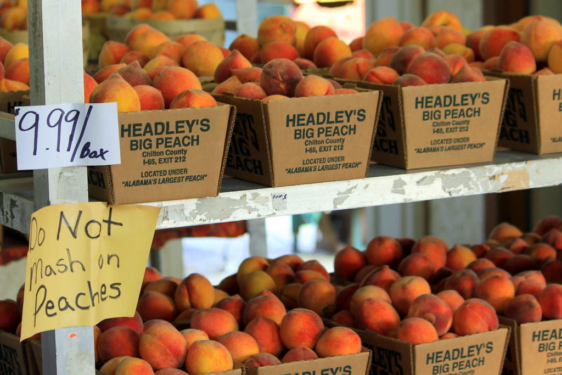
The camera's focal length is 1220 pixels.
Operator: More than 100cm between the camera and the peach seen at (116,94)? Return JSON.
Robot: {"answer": true}
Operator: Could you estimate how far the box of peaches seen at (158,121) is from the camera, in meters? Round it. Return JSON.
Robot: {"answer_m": 1.77}
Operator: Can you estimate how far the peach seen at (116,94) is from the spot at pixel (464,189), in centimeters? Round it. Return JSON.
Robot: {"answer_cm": 60}
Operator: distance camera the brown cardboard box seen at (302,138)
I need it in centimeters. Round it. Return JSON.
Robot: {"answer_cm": 189}
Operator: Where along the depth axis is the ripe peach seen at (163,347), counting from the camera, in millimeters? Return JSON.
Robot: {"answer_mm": 1910}
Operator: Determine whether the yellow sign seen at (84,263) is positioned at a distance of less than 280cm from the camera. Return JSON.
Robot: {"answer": true}
